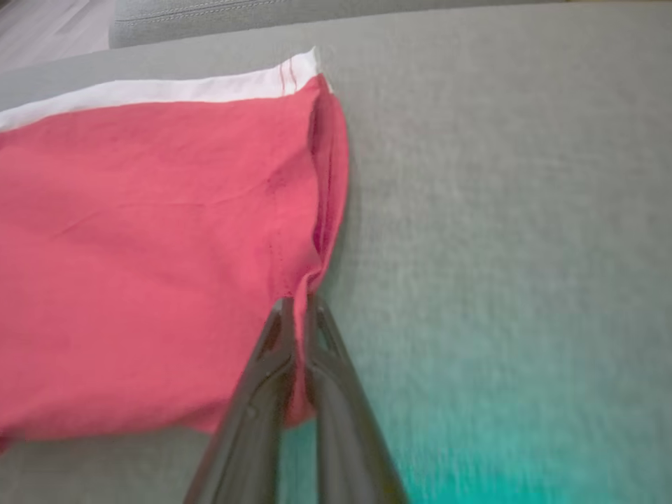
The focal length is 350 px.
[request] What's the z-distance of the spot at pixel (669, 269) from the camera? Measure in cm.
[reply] 10.4 cm
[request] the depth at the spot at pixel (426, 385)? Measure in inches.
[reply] 3.6 in
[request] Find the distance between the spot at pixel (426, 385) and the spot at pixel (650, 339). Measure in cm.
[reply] 5.9 cm
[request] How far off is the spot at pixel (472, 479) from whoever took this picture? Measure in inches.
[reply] 3.1 in
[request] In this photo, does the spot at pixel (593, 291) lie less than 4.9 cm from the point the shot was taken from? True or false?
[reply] false
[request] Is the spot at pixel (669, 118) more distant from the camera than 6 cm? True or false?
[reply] true
